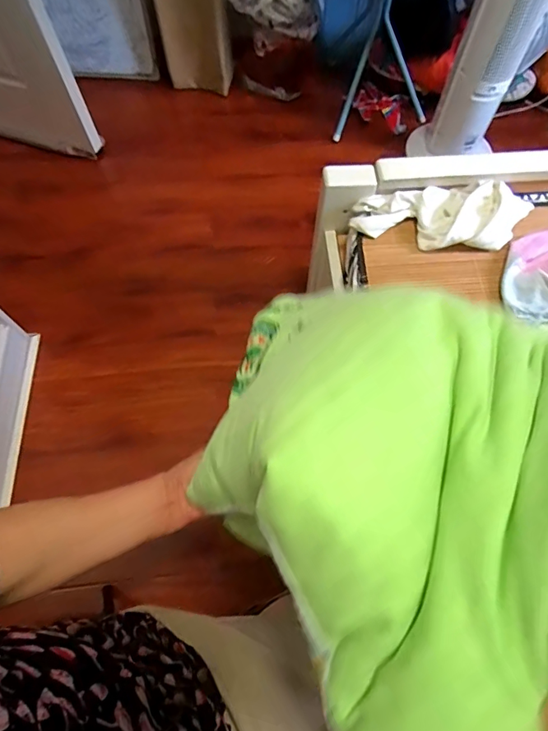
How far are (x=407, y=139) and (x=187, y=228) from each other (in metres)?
0.812

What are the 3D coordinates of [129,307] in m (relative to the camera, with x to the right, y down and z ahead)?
(-0.392, -0.158, 1.201)

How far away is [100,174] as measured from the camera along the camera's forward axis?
135.0cm

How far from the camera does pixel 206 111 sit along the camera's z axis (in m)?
1.428

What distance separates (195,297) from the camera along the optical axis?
3.974 feet

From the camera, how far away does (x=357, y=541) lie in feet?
0.798

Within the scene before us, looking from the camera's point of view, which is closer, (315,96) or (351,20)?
(351,20)

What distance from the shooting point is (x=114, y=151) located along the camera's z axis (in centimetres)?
138.0

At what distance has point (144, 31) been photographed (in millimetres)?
1374

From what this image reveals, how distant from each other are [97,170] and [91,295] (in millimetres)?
431

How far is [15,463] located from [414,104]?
5.166ft

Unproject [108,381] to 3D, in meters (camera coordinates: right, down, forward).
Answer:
(-0.425, 0.041, 1.140)

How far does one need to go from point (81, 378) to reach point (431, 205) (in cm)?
91.5

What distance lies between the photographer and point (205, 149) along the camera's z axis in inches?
54.52

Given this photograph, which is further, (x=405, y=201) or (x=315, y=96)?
(x=315, y=96)

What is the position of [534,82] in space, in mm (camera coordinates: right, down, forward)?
(809, -874, 1314)

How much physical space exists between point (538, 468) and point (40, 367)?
45.31 inches

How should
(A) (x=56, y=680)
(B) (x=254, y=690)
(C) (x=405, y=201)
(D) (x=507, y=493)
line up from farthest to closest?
(C) (x=405, y=201), (B) (x=254, y=690), (A) (x=56, y=680), (D) (x=507, y=493)

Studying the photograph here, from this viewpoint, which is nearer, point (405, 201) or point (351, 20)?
point (405, 201)

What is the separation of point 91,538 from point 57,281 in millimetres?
1006

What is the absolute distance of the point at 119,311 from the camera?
3.921ft

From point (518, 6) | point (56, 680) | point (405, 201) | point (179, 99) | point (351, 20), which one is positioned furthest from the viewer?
point (179, 99)

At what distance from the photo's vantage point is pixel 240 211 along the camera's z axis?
1.274 m
